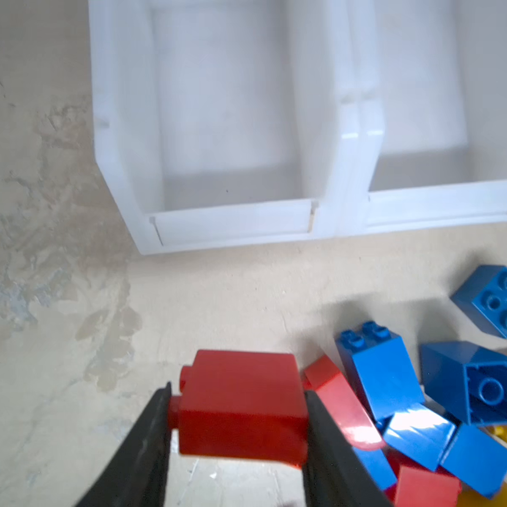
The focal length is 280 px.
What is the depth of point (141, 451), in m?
0.068
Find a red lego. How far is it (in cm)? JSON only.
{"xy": [237, 414], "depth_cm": 8.0}
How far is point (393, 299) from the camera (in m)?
0.201
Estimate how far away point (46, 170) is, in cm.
21.1
